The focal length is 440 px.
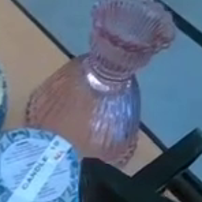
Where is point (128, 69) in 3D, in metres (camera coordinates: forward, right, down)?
(0.232, 0.013, -0.016)

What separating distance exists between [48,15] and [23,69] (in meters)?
1.621

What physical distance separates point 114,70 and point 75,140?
0.041 m

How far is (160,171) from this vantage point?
25.3cm

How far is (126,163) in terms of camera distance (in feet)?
0.873

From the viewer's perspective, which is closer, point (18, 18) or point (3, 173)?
point (3, 173)

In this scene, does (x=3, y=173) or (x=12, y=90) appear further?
(x=12, y=90)

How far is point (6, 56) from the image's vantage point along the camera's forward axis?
0.295 m

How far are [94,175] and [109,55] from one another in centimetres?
13.3

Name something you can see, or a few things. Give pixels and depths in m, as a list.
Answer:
- blue patterned lidded tin (21, 190): 0.201 m

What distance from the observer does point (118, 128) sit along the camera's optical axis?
0.252m

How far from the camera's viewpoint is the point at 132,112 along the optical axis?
256 mm

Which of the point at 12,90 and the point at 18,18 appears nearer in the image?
the point at 12,90

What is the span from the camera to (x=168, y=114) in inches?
66.59

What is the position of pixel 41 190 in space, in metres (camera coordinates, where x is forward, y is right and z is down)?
(0.204, -0.027, 0.041)

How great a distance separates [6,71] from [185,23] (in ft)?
6.051

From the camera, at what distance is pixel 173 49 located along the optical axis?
6.275 feet

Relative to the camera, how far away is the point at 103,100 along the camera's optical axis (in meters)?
0.246
